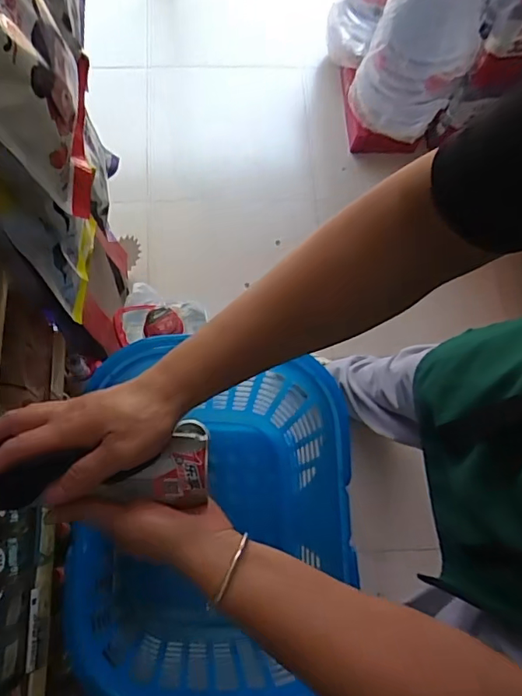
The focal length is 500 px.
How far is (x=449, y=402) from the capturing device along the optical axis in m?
0.719

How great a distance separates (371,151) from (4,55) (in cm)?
152.8

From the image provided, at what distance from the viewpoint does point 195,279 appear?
1.497m

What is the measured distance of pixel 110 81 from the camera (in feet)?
5.434

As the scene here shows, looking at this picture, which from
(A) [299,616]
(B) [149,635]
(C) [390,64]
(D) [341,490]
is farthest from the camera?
(C) [390,64]

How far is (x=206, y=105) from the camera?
1.798 metres

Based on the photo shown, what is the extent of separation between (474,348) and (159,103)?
1.445m

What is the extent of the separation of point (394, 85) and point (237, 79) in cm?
57.1

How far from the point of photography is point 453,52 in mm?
1449

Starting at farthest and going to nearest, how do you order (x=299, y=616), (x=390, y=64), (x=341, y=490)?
(x=390, y=64) → (x=341, y=490) → (x=299, y=616)

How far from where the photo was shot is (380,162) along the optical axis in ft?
5.661

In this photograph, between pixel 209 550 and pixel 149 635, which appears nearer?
pixel 209 550

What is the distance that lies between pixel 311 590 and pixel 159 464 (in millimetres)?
137

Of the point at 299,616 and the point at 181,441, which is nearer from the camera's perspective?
the point at 299,616

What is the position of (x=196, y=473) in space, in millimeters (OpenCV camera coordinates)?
(-50, 94, 360)

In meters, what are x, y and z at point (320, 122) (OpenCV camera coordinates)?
(0.195, -0.791, 1.921)

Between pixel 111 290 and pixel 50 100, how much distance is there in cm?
77.7

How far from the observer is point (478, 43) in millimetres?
1445

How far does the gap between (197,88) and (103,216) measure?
116.0 centimetres

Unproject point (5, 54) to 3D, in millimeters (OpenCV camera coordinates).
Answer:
(-179, -200, 349)

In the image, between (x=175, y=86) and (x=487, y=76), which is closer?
(x=487, y=76)

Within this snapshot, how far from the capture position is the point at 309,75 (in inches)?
73.54

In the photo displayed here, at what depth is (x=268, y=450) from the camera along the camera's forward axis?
2.707 feet
